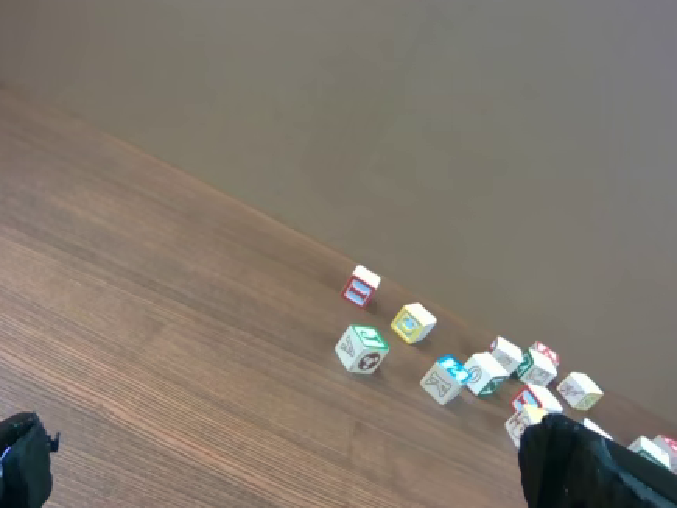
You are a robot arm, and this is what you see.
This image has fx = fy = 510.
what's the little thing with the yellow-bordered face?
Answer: it's a small toy block with a picture printed on its side.
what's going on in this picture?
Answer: a bunch of small white blocks with colourful printed faces are scattered on a brown wood-grain surface next to a plain greyish wall, with black gripper parts at the bottom edge.
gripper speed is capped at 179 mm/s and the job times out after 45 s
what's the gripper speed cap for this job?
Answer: 179 mm/s
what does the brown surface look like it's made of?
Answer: wood, or a wood-look laminate
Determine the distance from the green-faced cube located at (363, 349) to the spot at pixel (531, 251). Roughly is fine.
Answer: 298 mm
